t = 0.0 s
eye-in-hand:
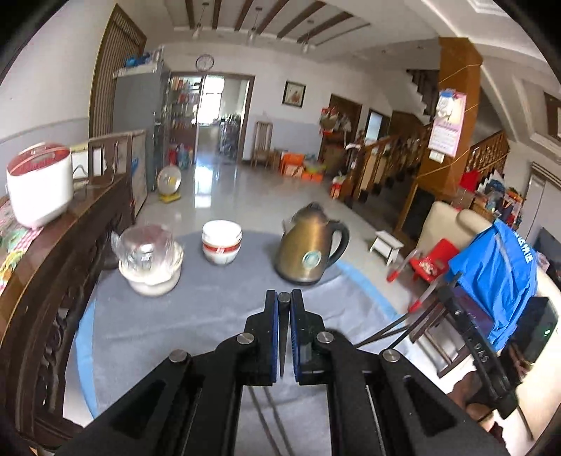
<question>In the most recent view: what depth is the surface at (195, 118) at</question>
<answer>3.62 m from the camera.</answer>
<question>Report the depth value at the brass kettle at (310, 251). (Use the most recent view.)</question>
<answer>About 0.58 m from the camera.</answer>
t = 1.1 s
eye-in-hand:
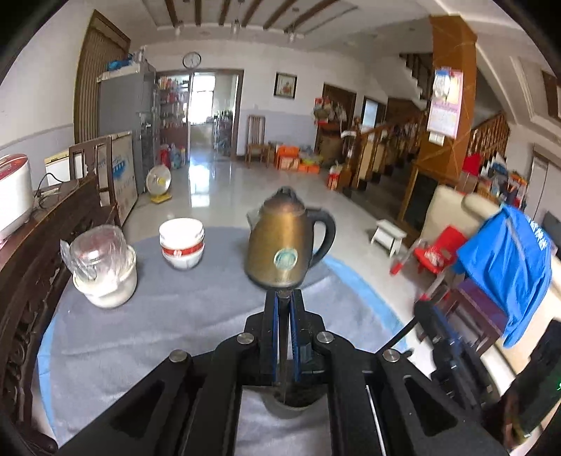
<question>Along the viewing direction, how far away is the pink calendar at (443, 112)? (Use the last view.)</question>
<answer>1.29 m from the camera.</answer>
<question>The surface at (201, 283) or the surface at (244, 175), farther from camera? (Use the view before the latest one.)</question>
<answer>The surface at (244, 175), by depth.</answer>
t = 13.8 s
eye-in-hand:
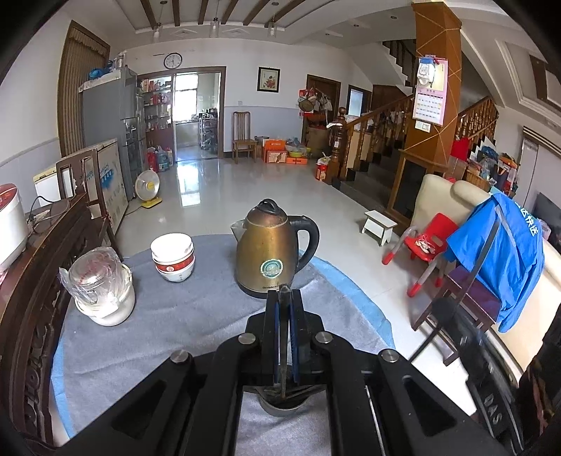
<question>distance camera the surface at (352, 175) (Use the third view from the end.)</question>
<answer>Looks like 3.16 m.</answer>
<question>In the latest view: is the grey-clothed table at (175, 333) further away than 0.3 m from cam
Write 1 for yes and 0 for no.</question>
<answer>1</answer>
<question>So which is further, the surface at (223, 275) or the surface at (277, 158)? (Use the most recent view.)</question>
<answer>The more distant is the surface at (277, 158).</answer>
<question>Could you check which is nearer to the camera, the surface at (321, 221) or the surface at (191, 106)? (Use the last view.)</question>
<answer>The surface at (321, 221) is in front.</answer>
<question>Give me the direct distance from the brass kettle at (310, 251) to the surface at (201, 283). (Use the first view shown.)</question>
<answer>I'd say 0.32 m.</answer>
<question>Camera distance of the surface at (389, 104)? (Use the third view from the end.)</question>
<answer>Somewhere near 4.46 m.</answer>
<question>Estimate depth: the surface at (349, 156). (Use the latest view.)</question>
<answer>Somewhere near 2.95 m.</answer>
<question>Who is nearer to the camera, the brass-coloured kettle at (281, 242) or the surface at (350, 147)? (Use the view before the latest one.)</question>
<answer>The brass-coloured kettle at (281, 242) is in front.</answer>
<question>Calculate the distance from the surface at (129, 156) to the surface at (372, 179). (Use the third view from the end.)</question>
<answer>I'd say 3.26 m.</answer>
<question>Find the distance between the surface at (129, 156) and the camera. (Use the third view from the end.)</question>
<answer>Maybe 1.15 m.</answer>
